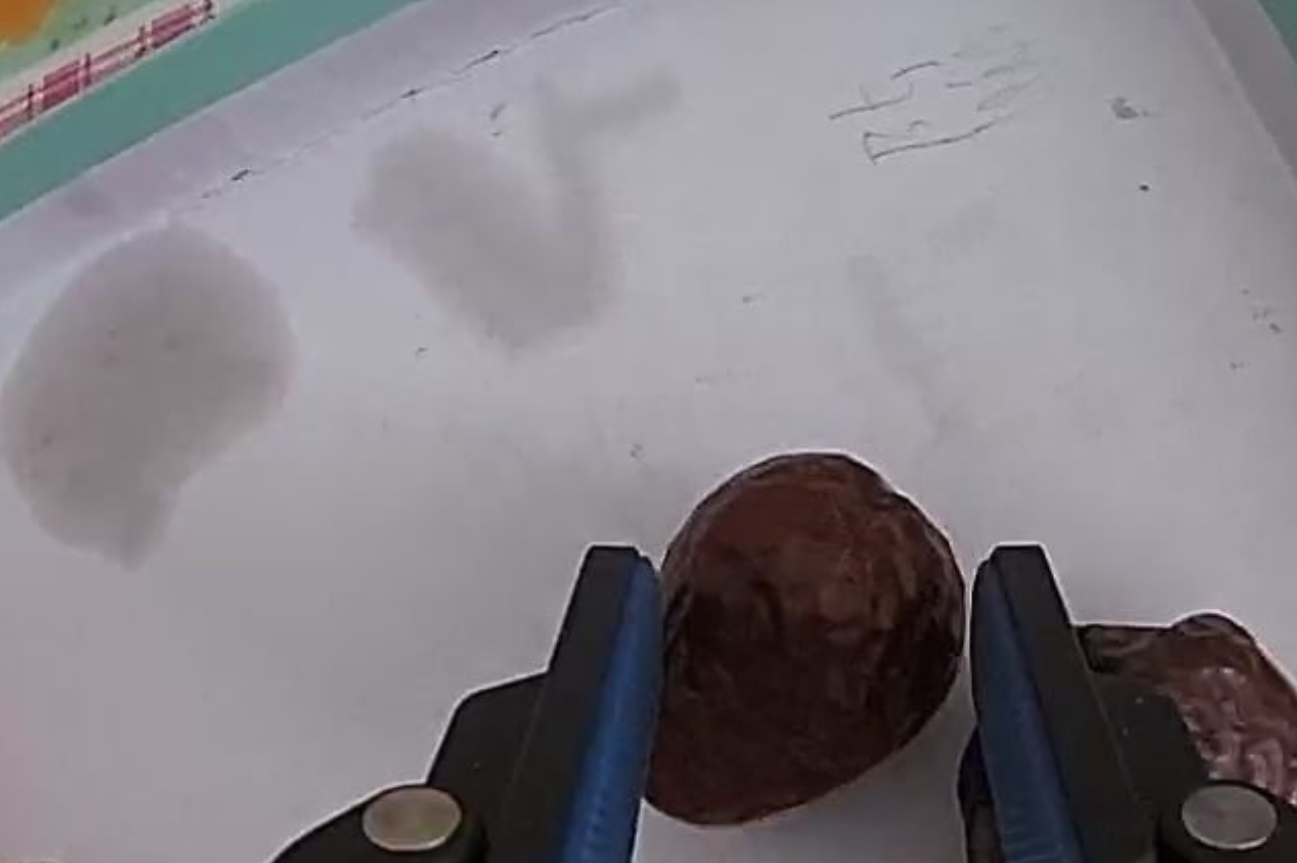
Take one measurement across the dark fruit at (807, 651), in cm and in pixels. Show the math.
Physical size ≈ 3.7 cm
Edge pixels: (795, 806), (824, 455)
Size in the image = √((824 − 795)² + (806 − 455)²) = 352 px
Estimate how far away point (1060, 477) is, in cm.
15.3
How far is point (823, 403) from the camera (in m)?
0.161
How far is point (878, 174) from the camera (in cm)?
17.0
